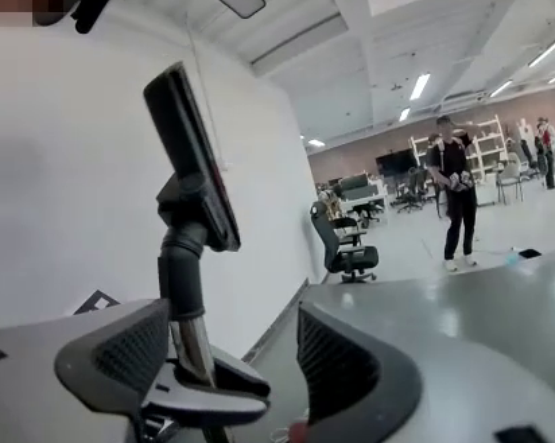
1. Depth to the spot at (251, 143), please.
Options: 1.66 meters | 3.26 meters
1.66 meters
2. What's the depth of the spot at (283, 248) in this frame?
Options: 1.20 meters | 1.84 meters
1.84 meters
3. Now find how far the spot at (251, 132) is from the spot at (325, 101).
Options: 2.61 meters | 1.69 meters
2.61 meters
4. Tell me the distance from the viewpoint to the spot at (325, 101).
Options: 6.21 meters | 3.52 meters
3.52 meters
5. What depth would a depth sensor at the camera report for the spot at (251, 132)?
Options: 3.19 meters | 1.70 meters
1.70 meters
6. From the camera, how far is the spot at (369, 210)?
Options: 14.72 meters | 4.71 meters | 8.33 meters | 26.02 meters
4.71 meters
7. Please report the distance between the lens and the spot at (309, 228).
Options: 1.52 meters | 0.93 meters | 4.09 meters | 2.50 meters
2.50 meters
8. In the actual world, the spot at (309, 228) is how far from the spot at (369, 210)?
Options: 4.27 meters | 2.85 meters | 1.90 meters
2.85 meters
